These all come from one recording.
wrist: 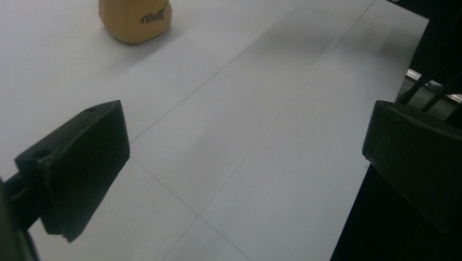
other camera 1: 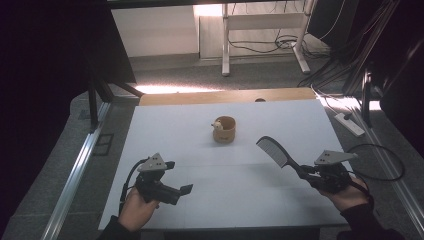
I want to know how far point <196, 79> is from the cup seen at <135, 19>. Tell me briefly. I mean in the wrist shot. ~9.3 cm
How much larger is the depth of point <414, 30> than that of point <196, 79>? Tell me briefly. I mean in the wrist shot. 15.7 cm more distance.
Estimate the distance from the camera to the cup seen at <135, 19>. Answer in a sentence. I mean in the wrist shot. That's 26.1 cm.
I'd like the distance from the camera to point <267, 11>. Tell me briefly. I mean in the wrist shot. Depth: 38.1 cm.
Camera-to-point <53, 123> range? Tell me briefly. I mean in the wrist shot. Roughly 21.8 cm from the viewpoint.
